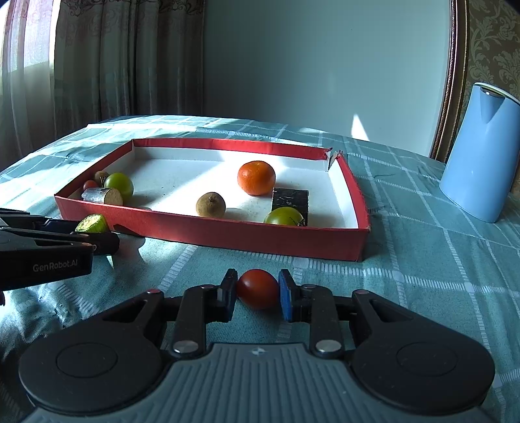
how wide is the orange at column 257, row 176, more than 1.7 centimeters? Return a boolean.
True
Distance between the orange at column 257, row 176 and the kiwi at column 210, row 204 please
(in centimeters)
approx 7.1 centimeters
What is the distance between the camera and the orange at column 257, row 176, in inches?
Close to 10.5 inches.
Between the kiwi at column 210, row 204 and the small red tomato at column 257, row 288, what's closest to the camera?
That's the small red tomato.
